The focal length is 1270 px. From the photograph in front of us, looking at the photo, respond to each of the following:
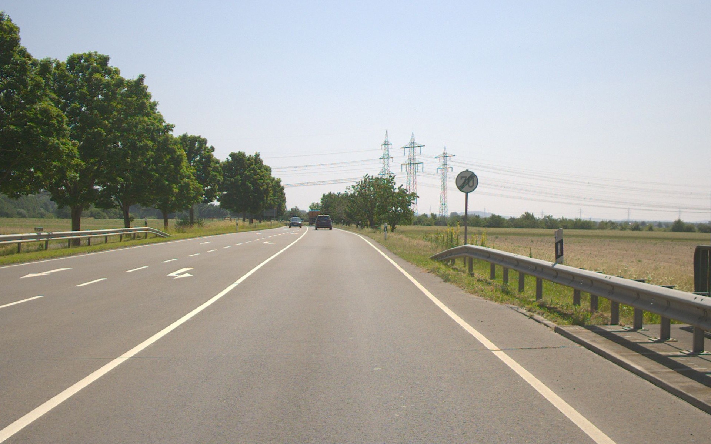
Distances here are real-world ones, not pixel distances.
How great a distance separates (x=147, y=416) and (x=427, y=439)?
2147mm

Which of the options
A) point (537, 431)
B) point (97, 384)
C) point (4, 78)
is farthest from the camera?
point (4, 78)

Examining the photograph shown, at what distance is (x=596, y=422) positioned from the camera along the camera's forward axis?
29.6ft

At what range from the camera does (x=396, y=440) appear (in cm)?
820

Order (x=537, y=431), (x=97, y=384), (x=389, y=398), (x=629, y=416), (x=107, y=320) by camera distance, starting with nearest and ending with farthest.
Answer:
(x=537, y=431)
(x=629, y=416)
(x=389, y=398)
(x=97, y=384)
(x=107, y=320)

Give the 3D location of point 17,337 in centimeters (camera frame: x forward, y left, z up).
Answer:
(1505, 398, -142)

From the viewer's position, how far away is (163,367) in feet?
39.9

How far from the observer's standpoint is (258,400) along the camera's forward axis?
10.00 meters

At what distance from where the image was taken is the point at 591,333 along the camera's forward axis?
1499 cm

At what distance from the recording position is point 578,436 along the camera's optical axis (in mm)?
8426

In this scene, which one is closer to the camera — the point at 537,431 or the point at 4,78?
the point at 537,431

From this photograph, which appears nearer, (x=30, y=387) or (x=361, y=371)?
(x=30, y=387)

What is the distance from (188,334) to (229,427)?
281 inches

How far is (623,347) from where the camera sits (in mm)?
13509

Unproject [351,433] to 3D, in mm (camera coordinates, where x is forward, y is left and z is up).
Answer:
(8560, 11, -1446)

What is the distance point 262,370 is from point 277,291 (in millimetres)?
12371

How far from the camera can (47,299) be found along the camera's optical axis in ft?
71.6

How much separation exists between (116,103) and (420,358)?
166 ft

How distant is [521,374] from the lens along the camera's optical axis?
1168 cm

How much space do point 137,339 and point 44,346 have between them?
3.95 ft

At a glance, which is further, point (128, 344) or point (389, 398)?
point (128, 344)

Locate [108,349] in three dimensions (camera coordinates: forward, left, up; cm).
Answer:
(1388, 267, -143)

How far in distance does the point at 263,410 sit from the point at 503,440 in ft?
6.73
